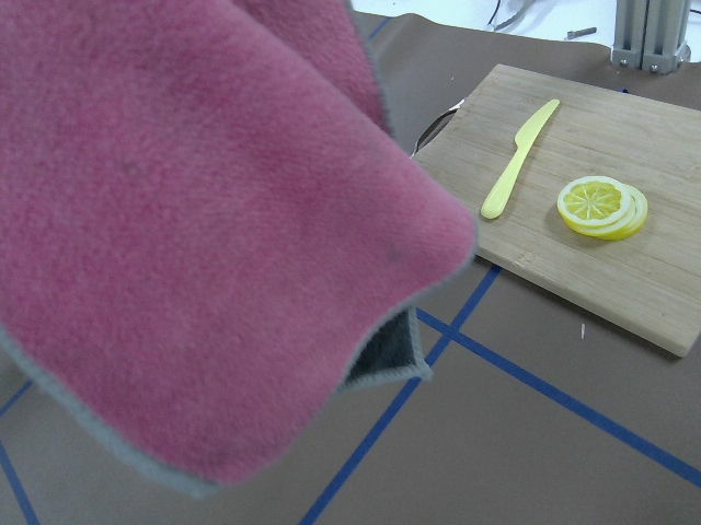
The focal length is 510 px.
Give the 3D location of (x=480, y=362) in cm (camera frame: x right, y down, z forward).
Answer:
(11.3, 8.9, 44.4)

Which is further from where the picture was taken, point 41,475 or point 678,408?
point 41,475

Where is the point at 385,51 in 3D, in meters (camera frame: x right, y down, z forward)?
(0.049, -0.312, 0.755)

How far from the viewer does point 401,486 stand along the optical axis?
40.9cm

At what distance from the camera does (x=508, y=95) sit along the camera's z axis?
0.594 metres

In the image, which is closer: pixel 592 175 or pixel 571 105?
pixel 592 175

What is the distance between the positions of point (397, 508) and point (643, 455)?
0.614ft

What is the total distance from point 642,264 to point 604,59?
0.959 ft

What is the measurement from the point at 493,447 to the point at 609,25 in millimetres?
693

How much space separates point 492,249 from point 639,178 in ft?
0.493

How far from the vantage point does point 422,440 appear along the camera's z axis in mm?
424

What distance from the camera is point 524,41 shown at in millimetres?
662

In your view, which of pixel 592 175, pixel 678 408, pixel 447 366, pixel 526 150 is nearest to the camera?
pixel 678 408

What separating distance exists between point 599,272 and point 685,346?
8.6cm

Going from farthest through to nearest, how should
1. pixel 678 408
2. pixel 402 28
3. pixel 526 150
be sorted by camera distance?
1. pixel 402 28
2. pixel 526 150
3. pixel 678 408

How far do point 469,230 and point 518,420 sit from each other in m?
0.315

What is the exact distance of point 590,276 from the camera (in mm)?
437

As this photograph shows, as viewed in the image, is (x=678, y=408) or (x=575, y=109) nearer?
(x=678, y=408)

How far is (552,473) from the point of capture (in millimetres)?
378

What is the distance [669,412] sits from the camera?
0.373 metres

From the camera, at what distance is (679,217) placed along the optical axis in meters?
0.438

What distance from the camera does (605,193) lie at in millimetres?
455

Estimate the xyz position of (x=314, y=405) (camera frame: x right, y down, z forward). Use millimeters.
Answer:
(-10, 38, 132)
